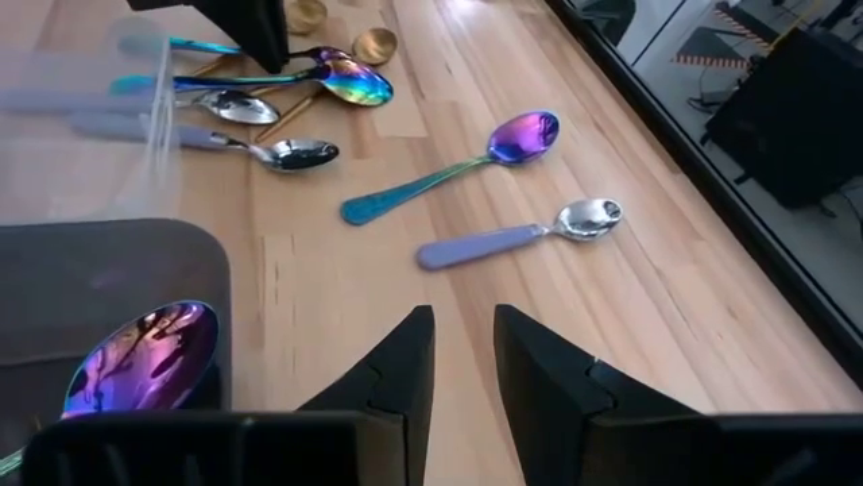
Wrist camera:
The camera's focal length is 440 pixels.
1. With x increasing toward the image's left edge, which of the iridescent spoon at (522, 139) or the gold spoon at (375, 42) has the smaller x?
the iridescent spoon
2. If this photo were mirrored horizontally, which would appear on the right, the gold spoon at (375, 42) or the iridescent spoon at (522, 139)?
the gold spoon
3. Sweeping your gaze down the frame from its upper edge, which would you notice first, the lavender handle at (441, 254) or the iridescent spoon at (522, 139)?
the iridescent spoon
